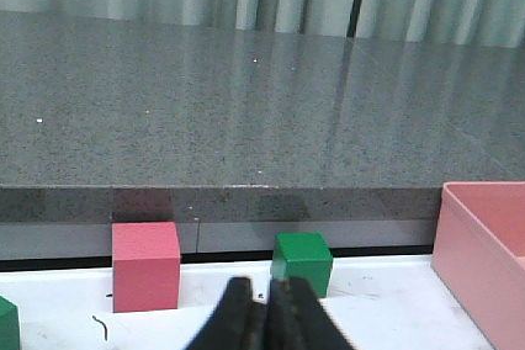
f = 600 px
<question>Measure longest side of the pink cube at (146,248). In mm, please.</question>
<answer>81 mm, roughly.</answer>
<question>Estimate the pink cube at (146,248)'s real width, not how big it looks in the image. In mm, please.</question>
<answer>Something like 57 mm.</answer>
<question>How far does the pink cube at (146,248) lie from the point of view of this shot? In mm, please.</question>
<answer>552 mm from the camera.</answer>
